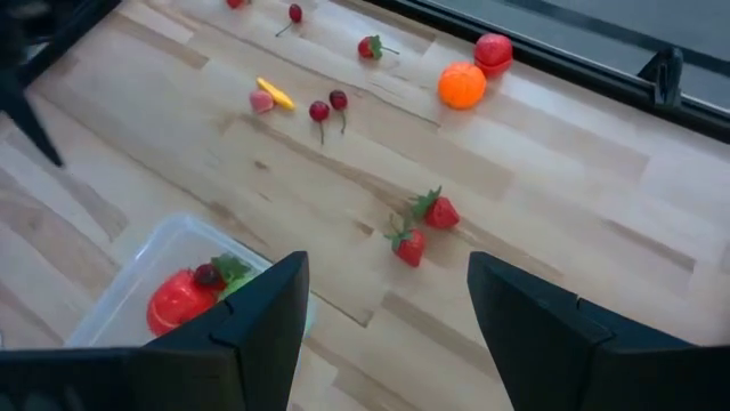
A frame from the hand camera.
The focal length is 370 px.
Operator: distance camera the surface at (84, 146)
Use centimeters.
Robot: Looks like 46.1 centimeters.
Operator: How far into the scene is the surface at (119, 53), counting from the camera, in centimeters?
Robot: Maybe 51.8 centimeters.
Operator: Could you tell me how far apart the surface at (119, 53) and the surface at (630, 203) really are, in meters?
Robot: ~0.666 meters
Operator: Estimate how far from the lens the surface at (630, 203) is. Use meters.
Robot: 0.372 meters, roughly.
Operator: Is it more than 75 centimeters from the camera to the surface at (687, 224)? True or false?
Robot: False
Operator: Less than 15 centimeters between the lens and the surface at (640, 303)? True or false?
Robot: False
